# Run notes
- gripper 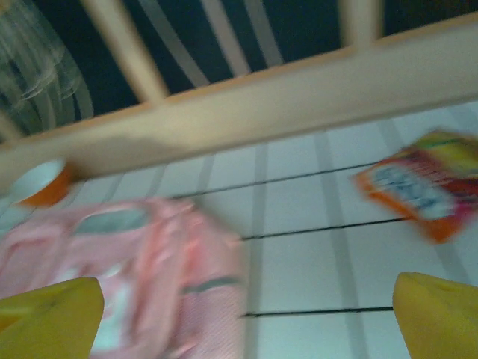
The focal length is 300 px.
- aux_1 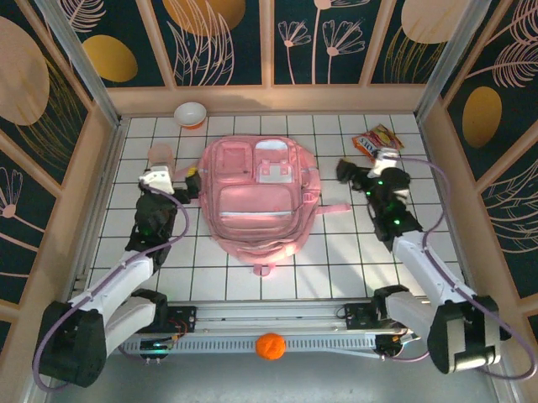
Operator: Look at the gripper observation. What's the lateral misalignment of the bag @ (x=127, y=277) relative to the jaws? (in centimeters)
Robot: left by 11.6 cm
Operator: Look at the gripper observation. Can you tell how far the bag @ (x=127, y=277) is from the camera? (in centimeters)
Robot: 29.8 cm
